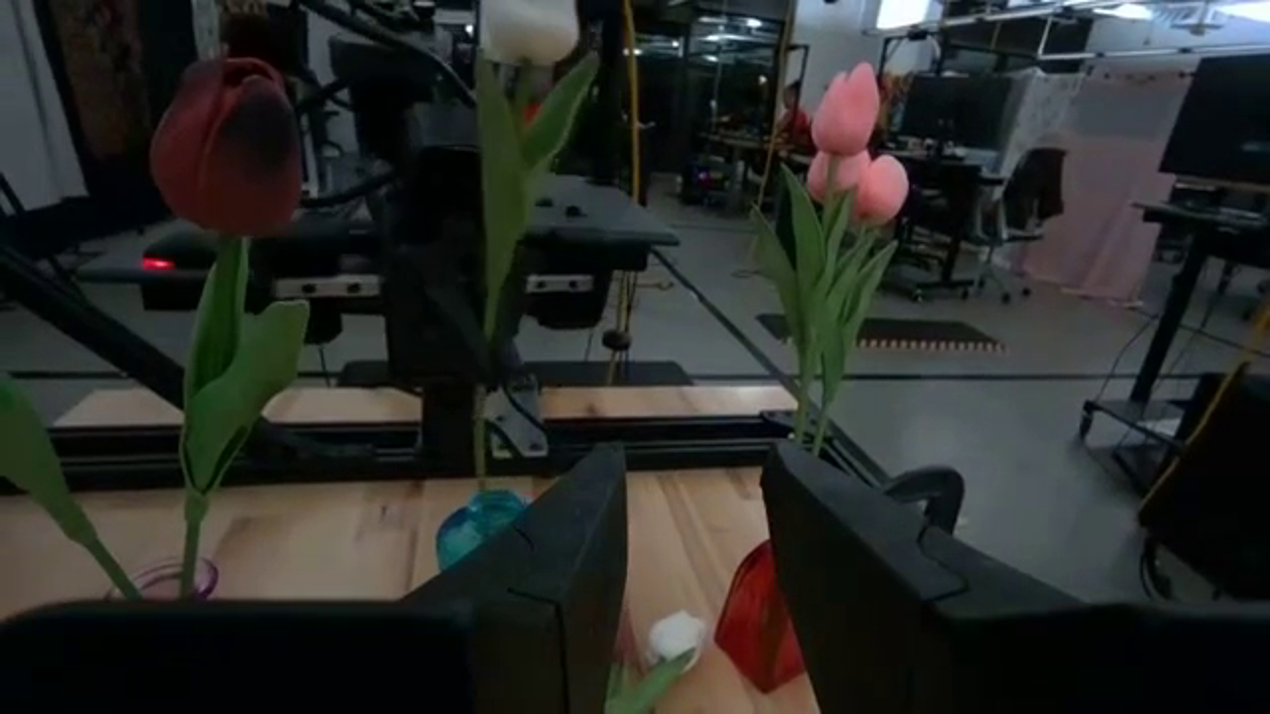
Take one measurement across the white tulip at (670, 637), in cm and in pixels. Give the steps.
Actual size ≈ 3.3 cm
Edge pixels: (650, 634), (703, 643)
Size in pixels = √((703 - 650)² + (643 - 634)²) = 54 px
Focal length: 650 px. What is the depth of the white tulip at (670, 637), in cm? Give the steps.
Depth = focal length · actual size / size in pixels = 650 · 3.3 / 54 = 39.7 cm
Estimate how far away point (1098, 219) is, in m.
4.390
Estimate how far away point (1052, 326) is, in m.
4.084
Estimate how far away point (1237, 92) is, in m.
2.224
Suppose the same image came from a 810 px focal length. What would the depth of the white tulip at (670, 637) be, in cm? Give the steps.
Depth = focal length · actual size / size in pixels = 810 · 3.3 / 54 = 49.5 cm
